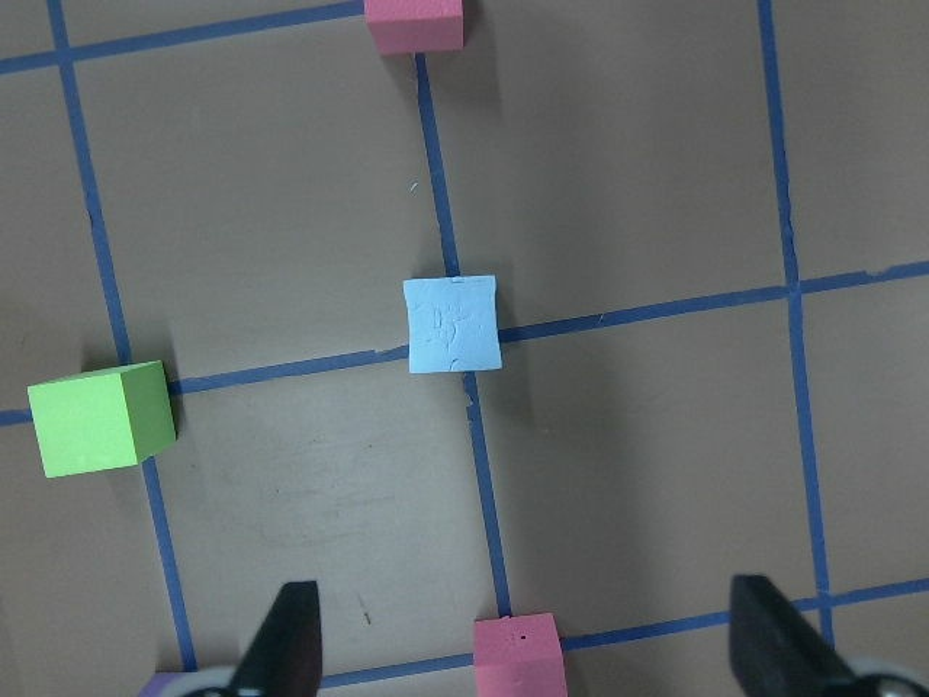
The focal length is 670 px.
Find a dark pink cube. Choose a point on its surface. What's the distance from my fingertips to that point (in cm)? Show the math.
Where the fingertips would meet: at (520, 592), depth ≈ 16.0 cm
Dark pink cube: at (520, 655), depth ≈ 45.7 cm
Forward = object depth − fingertip depth = 45.7 − 16.0 = 29.7 cm
Right of the fingertips ≈ 2.3 cm
Down from the fingertips ≈ 14.9 cm
Total distance = √(forward² + right² + down²) = √(29.7² + 2.3² + 14.9²) = 33.3 cm
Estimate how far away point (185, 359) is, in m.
0.481
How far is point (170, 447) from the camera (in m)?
0.487
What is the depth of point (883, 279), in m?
0.482
